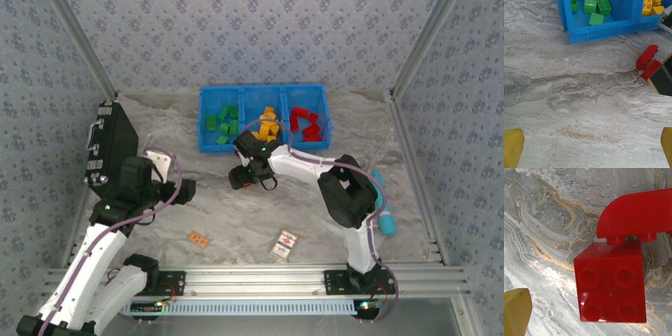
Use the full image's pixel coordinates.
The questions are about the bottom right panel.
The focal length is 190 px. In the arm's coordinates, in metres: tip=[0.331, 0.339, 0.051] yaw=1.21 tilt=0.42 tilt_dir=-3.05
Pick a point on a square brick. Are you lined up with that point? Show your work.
Square brick: pixel (611, 287)
Where the gripper would land: (602, 296)
Offset right in the image ≈ 0.006 m
Offset up in the image ≈ 0.008 m
Image right, in the arm's axes = (cos(yaw), sin(yaw)) = (cos(1.21), sin(1.21)) = (0.353, 0.936)
Image up, in the arm's axes = (-sin(yaw), cos(yaw)) = (-0.936, 0.353)
Move = offset right × image right + offset up × image up = 0.006 × (0.353, 0.936) + 0.008 × (-0.936, 0.353) = (-0.005, 0.008) m
New position = tip + move = (0.331, 0.339) + (-0.005, 0.008) = (0.326, 0.347) m
Distance to move = √((-0.005)² + 0.008²) = 0.009 m
Lined up (within 0.02 m)? 0.009 < 0.02, so yes
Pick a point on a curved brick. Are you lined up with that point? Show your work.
Curved brick: pixel (668, 211)
Where the gripper would land: (602, 296)
Offset right in the image ≈ 0.031 m
Offset up in the image ≈ 0.042 m
Image right, in the arm's axes = (cos(yaw), sin(yaw)) = (cos(1.21), sin(1.21)) = (0.353, 0.936)
Image up, in the arm's axes = (-sin(yaw), cos(yaw)) = (-0.936, 0.353)
Move = offset right × image right + offset up × image up = 0.031 × (0.353, 0.936) + 0.042 × (-0.936, 0.353) = (-0.028, 0.044) m
New position = tip + move = (0.331, 0.339) + (-0.028, 0.044) = (0.303, 0.383) m
Distance to move = √((-0.028)² + 0.044²) = 0.052 m
Lined up (within 0.02 m)? 0.052 ≥ 0.02, so no
